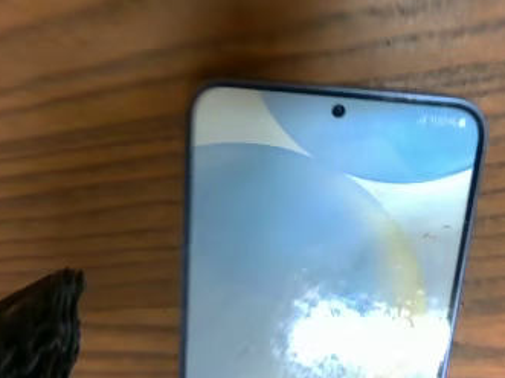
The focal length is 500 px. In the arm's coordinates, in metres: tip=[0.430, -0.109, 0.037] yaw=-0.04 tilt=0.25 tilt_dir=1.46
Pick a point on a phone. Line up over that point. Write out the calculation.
Phone: at (334, 171)
Spot straight below the gripper: (314, 229)
Offset right in the image ≈ 0.005 m
Offset up in the image ≈ 0.015 m
Image right, in the arm's axes = (cos(yaw), sin(yaw)) = (cos(-0.04), sin(-0.04)) = (0.999, -0.040)
Image up, in the arm's axes = (-sin(yaw), cos(yaw)) = (0.040, 0.999)
Move = offset right × image right + offset up × image up = 0.005 × (0.999, -0.040) + 0.015 × (0.040, 0.999) = (0.006, 0.015) m
Target = tip + move = (0.430, -0.109) + (0.006, 0.015) = (0.436, -0.094) m
Length of the move = √(0.006² + 0.015²) = 0.016 m
Lined up to begin with (within 0.02 m)? 0.016 < 0.02, so yes
